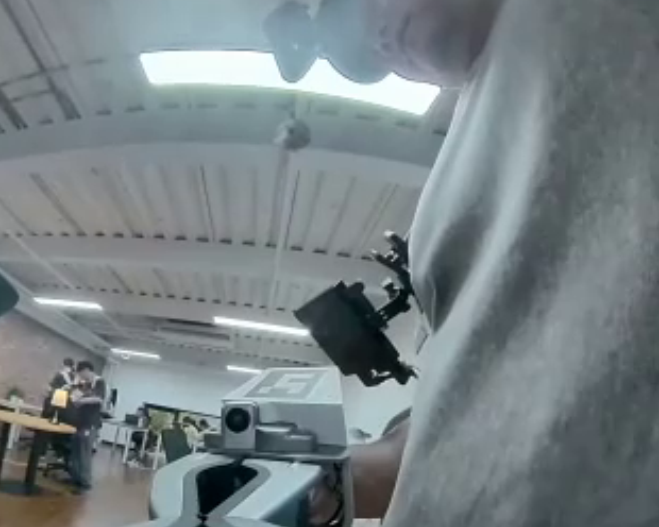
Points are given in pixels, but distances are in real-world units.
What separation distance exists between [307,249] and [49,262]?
10.942 feet

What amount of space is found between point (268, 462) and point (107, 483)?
14.523ft

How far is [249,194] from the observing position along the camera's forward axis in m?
2.797

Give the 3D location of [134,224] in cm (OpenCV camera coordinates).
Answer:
(-195.1, -52.4, 303.9)

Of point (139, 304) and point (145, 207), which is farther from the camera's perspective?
point (139, 304)

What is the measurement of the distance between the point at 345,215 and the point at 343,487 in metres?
2.945

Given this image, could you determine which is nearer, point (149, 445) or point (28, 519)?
point (28, 519)

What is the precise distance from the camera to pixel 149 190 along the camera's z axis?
104.12 inches

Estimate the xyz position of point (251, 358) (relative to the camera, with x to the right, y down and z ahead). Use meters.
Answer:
(-1.191, 1.495, 4.971)

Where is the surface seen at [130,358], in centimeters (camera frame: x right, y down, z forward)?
(-317.8, 143.4, 439.7)

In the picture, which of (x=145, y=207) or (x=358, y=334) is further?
(x=145, y=207)

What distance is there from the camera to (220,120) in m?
1.997

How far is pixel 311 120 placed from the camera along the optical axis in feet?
6.805

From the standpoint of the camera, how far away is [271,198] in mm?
2856

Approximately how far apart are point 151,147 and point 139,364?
3.954m

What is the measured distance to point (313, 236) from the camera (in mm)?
3346

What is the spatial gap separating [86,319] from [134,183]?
2960mm

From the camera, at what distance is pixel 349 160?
2034 mm

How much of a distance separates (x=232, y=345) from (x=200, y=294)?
979mm

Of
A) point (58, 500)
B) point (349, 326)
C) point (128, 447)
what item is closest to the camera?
point (349, 326)

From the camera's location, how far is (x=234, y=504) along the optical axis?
0.106 meters

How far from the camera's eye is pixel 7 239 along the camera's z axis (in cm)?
292.4

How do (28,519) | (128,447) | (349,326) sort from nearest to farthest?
(349,326)
(28,519)
(128,447)
